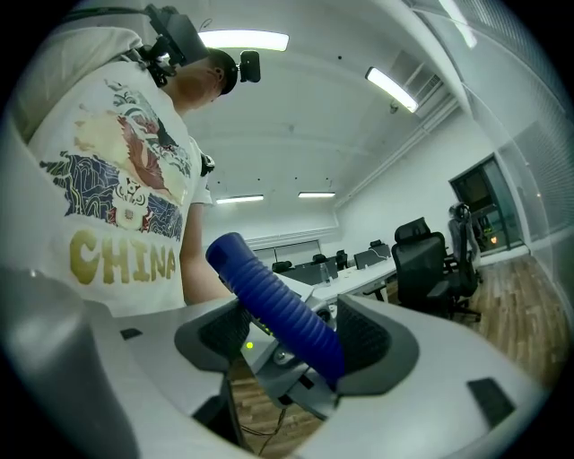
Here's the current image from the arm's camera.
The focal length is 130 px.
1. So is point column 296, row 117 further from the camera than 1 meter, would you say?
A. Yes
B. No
A
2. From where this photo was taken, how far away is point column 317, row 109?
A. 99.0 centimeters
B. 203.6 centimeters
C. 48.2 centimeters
B
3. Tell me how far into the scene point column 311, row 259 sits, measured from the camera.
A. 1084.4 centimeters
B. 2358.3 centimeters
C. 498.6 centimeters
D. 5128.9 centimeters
C
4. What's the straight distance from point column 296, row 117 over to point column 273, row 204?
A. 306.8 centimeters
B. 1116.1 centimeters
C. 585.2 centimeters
A
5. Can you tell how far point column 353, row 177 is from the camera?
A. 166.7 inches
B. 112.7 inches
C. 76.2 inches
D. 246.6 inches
A
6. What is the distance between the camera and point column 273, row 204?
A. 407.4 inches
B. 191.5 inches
B
